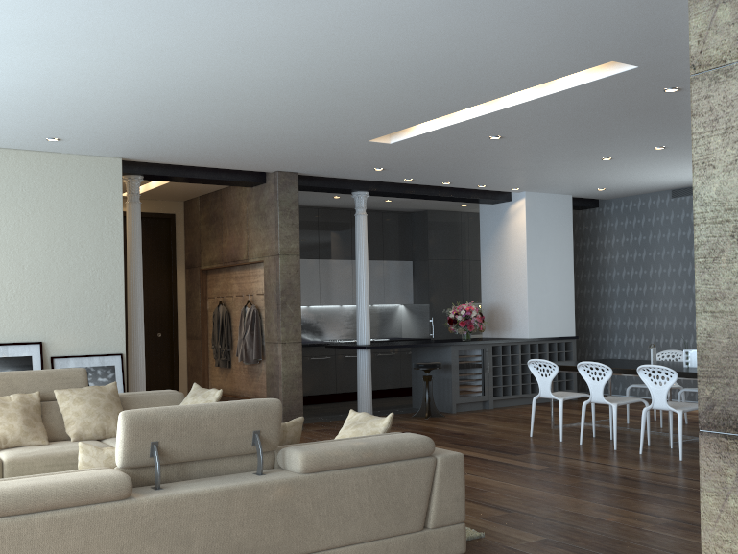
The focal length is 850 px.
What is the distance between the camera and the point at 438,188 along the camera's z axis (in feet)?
37.6

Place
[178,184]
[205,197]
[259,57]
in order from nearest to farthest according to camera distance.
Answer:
[259,57]
[178,184]
[205,197]

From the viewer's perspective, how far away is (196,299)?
39.0 feet

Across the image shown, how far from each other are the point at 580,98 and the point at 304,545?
169 inches

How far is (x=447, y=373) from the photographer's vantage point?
11208 millimetres

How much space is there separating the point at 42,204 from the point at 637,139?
19.3 feet

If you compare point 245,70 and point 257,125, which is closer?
point 245,70

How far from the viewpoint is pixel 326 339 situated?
1359cm

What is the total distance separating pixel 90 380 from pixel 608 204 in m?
8.15

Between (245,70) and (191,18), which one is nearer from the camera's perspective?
(191,18)

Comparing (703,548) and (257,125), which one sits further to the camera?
(257,125)

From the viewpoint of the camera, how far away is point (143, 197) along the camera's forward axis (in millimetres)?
11779

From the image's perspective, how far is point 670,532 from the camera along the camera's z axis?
5011mm

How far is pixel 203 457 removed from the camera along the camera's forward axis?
397 cm

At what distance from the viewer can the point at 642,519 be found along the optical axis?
5325mm

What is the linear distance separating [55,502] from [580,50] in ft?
13.4

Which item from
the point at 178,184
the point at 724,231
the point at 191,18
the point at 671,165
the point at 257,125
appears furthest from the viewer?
the point at 178,184

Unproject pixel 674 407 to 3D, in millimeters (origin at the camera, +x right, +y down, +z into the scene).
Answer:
(2752, 1177, 7596)

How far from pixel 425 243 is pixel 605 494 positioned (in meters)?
8.11

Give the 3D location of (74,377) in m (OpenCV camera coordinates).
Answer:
(-2.43, 0.83, 7.03)

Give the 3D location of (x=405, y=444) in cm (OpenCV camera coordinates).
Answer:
(19, 86, 435)

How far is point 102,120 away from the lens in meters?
7.16

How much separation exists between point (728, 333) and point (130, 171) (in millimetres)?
7830
